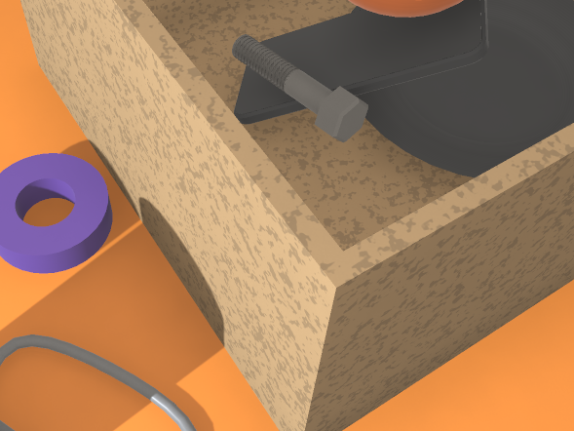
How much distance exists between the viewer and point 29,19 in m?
0.467

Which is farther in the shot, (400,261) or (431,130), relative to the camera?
(431,130)

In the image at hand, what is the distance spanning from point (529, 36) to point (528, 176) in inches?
11.96

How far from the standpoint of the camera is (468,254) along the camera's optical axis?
29.0cm

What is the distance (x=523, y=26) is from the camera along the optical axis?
53.9cm

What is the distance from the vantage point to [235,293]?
1.121 feet

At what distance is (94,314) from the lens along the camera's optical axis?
0.414 meters

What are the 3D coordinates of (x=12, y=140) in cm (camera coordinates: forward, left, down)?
(47.4, 16.5, -4.5)

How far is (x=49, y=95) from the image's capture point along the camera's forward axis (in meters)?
0.496

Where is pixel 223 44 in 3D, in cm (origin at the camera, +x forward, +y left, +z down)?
(52.5, 4.2, -11.3)

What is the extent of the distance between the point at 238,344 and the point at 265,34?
0.783 feet

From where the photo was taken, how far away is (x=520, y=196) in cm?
27.5

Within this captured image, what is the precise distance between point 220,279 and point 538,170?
0.149 metres

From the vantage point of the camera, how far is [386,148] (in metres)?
0.483

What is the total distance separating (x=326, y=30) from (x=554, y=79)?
0.505 feet

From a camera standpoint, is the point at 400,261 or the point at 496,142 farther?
the point at 496,142
